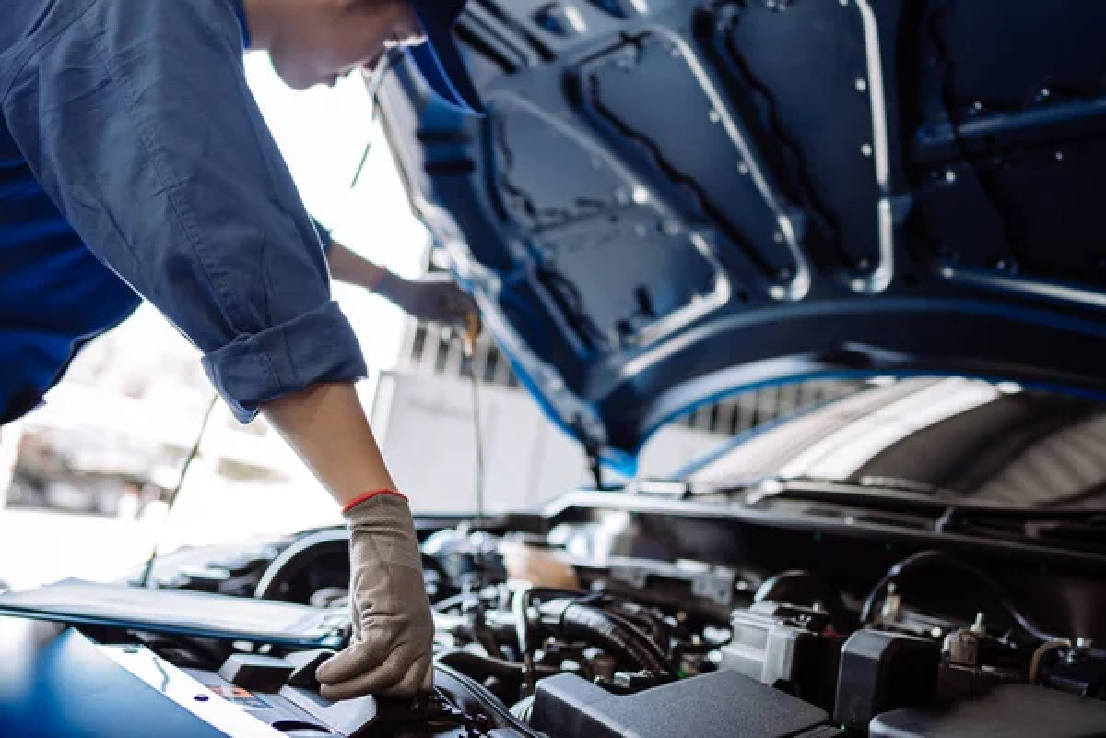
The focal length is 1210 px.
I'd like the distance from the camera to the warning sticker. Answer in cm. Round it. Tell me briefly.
119 cm.
